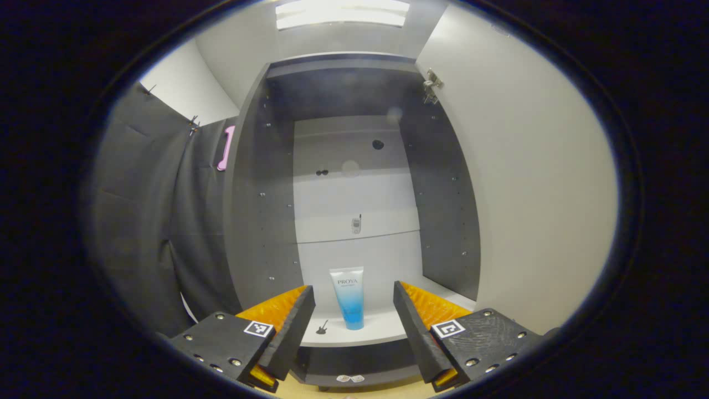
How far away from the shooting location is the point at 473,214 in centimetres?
25.4

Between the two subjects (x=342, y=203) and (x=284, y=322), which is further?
(x=342, y=203)

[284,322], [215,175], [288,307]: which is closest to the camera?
[284,322]

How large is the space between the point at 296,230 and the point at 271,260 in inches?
8.04

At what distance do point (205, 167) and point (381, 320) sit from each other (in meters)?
1.130

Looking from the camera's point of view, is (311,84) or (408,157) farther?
(408,157)

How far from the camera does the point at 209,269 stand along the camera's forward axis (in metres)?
0.609

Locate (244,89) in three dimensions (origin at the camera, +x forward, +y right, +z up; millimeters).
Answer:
(1517, -1411, 1666)

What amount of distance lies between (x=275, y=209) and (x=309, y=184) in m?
0.191

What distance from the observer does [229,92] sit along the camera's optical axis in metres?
1.462

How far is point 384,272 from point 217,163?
1.014 meters

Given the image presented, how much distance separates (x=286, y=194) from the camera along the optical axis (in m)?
0.447

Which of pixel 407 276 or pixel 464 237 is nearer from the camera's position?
pixel 464 237

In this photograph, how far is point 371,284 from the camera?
18.40 inches

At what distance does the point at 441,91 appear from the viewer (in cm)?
25.2

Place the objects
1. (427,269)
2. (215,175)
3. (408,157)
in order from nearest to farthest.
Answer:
(427,269) → (408,157) → (215,175)

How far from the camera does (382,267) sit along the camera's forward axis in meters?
0.479

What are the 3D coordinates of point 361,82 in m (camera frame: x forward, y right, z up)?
(0.370, 0.024, 0.362)

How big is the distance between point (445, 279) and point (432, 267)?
7.3cm

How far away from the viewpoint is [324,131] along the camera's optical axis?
22.70 inches

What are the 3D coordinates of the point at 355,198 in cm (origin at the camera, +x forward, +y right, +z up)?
(52.1, 1.0, 1.0)

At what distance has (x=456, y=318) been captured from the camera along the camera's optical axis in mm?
67

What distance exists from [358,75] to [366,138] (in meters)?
0.267
